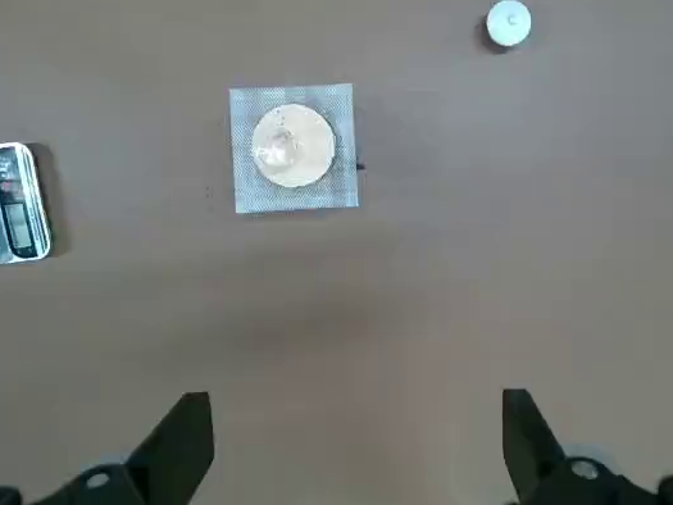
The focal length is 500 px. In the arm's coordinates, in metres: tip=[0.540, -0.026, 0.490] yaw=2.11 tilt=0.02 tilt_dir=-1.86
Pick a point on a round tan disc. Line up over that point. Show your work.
Round tan disc: pixel (291, 149)
Spot straight below the gripper: (389, 225)
Error right in the picture ~ -0.095 m
Error up in the picture ~ 0.092 m
Picture right, in the arm's axes = (cos(yaw), sin(yaw)) = (cos(2.11), sin(2.11)) = (-0.513, 0.858)
Picture up, in the arm's axes = (-sin(yaw), cos(yaw)) = (-0.858, -0.513)
Move = error right * picture right + error up * picture up = -0.095 * (-0.513, 0.858) + 0.092 * (-0.858, -0.513) = (-0.030, -0.129) m
New position = tip + move = (0.540, -0.026) + (-0.030, -0.129) = (0.510, -0.155) m
Distance to move = sqrt((-0.030)**2 + (-0.129)**2) = 0.132 m
Lined up already (within 0.02 m)? 0.132 >= 0.02, so no
